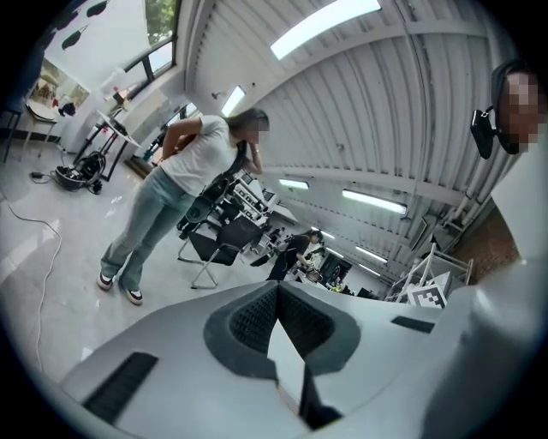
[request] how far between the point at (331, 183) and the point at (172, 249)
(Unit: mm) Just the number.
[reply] 3552
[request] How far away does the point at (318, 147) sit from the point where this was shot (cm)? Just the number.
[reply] 242.0
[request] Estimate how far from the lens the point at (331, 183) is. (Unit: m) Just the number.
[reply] 3.140
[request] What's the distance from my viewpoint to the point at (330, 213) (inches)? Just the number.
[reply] 175.5
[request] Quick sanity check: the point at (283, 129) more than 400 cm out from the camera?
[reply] no
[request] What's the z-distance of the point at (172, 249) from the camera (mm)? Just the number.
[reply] 1495
